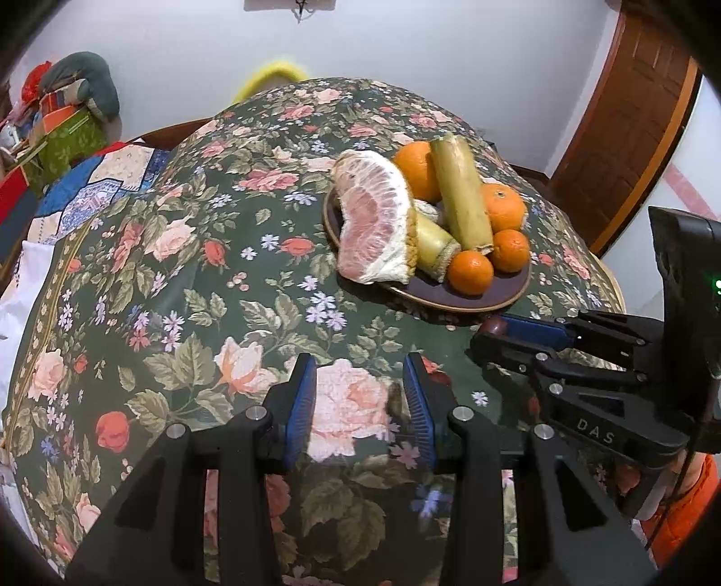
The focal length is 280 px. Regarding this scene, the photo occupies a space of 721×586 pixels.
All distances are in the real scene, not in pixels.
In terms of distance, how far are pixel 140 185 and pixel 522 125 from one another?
2.161 meters

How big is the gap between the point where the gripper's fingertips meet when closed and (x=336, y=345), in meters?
0.034

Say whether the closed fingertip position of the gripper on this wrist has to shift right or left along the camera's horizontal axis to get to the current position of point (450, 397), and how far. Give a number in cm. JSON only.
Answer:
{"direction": "right", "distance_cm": 3.1}

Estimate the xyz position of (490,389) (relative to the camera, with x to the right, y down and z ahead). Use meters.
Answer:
(0.080, 0.062, 0.152)

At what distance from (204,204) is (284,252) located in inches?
3.86

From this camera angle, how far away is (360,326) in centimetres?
17.2

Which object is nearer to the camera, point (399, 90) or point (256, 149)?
point (256, 149)

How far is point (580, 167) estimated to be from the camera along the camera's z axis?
1.463m

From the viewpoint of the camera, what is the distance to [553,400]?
0.304 ft

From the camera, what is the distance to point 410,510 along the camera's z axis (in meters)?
0.098

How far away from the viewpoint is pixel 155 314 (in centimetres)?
13.2

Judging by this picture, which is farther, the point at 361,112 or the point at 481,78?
the point at 481,78

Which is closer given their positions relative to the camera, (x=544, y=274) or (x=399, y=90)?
(x=544, y=274)

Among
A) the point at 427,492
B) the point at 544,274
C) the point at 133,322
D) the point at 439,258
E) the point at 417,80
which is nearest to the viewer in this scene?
the point at 427,492

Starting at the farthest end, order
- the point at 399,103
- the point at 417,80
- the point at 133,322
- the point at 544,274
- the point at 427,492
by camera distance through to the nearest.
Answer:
the point at 417,80
the point at 399,103
the point at 544,274
the point at 133,322
the point at 427,492

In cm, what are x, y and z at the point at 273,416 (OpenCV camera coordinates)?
(-2.7, 3.9, 7.7)

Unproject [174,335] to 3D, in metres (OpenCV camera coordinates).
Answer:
(-0.106, 0.025, 0.129)

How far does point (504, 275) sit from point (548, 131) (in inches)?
87.28

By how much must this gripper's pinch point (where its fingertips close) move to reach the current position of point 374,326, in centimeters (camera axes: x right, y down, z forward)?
(0.9, -1.2, 4.4)

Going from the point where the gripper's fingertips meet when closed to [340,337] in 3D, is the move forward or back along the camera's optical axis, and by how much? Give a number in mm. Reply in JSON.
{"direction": "forward", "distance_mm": 34}

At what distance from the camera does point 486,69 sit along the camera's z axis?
43.44 inches

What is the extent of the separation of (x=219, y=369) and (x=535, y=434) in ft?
0.470

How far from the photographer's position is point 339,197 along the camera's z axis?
197mm

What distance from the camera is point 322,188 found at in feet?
0.832

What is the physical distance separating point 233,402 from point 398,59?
155.9cm

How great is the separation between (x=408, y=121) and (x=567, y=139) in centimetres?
208.1

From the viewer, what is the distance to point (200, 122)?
597 millimetres
